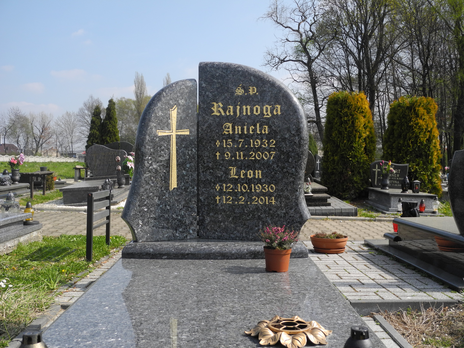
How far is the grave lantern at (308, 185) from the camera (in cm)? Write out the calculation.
Edges: (308, 175), (311, 196)
True span: about 36.5 cm
Apparent span = sqrt((311 - 308)^2 + (196 - 175)^2) = 21 px
Focal length: about 550 px
Distance = focal length * true span / apparent span = 550 * 36.5 / 21 = 956.0 cm
